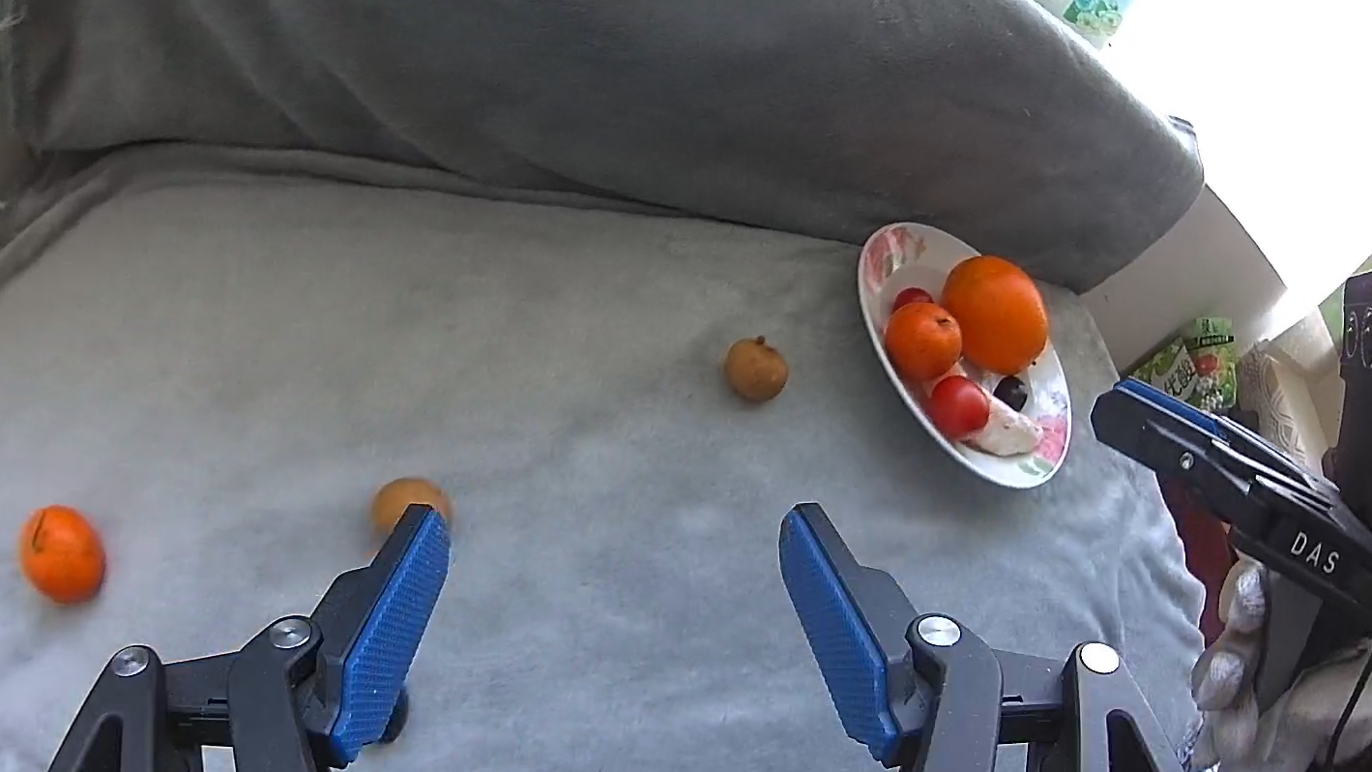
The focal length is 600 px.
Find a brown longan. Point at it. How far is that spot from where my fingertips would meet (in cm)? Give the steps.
Where the fingertips would meet: at (613, 512), depth ≈ 13.1 cm
Brown longan: at (756, 371), depth ≈ 25.8 cm
Ahead = object depth - fingertip depth = 25.8 - 13.1 = 12.7 cm
Right of the fingertips ≈ 6.3 cm
Down from the fingertips ≈ -2.9 cm
Total distance = √(ahead² + right² + down²) = √(12.7² + 6.3² + (-2.9)²) = 14.5 cm
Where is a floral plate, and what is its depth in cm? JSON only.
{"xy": [876, 266], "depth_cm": 31.5}
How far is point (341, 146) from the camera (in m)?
0.267
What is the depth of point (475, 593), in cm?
19.6
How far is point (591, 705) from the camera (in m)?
0.184
